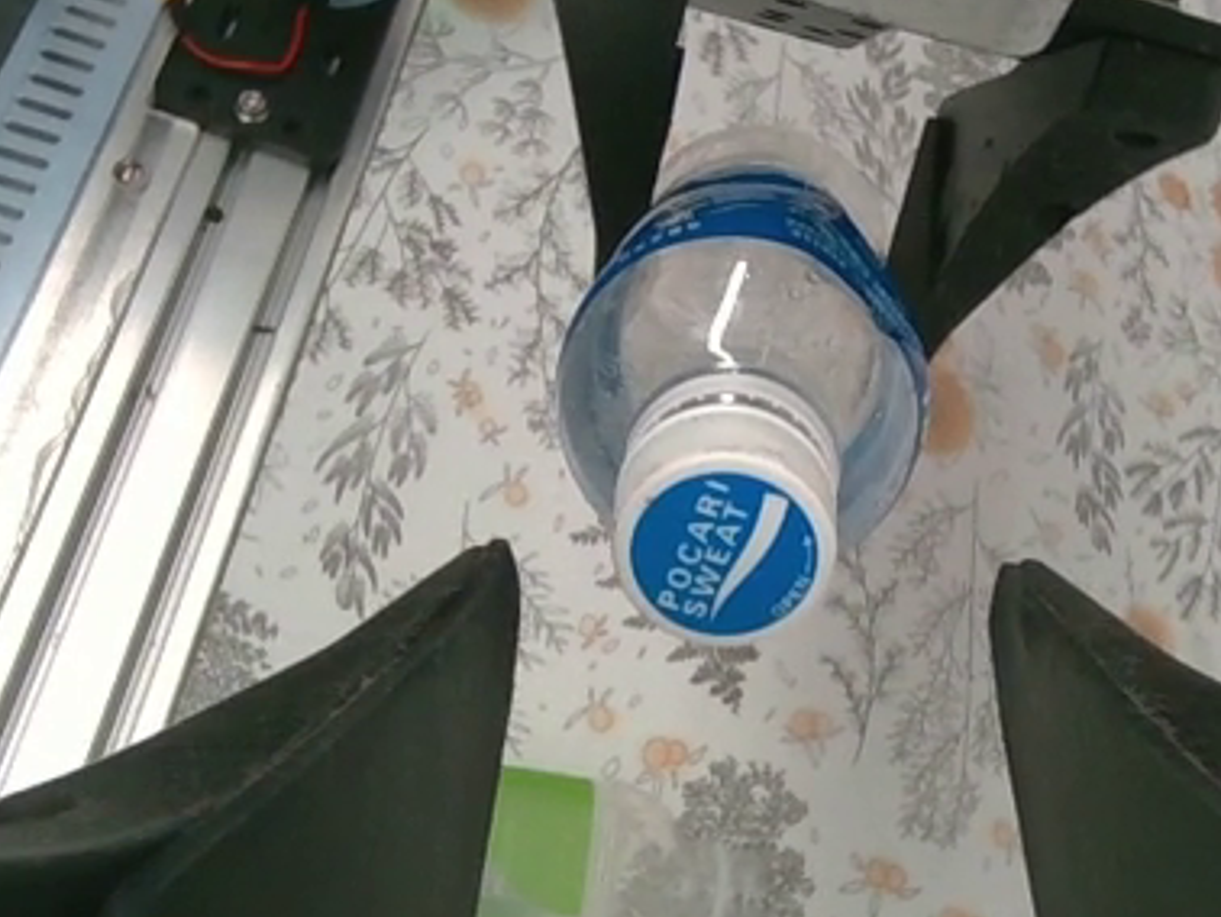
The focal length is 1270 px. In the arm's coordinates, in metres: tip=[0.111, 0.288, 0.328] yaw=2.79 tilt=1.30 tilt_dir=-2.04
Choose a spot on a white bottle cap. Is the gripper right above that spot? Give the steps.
White bottle cap: pixel (731, 476)
Going straight down, the gripper lands at: (694, 627)
Error right in the picture ≈ 0.000 m
Error up in the picture ≈ 0.016 m
Picture right, in the arm's axes = (cos(yaw), sin(yaw)) = (cos(2.79), sin(2.79)) = (-0.939, 0.344)
Picture up, in the arm's axes = (-sin(yaw), cos(yaw)) = (-0.344, -0.939)
Move = error right × picture right + error up × picture up = 0.000 × (-0.939, 0.344) + 0.016 × (-0.344, -0.939) = (-0.006, -0.015) m
New position = tip + move = (0.111, 0.288) + (-0.006, -0.015) = (0.105, 0.273) m
Distance to move = √((-0.006)² + (-0.015)²) = 0.016 m
Lined up (within 0.02 m)? 0.016 < 0.02, so yes
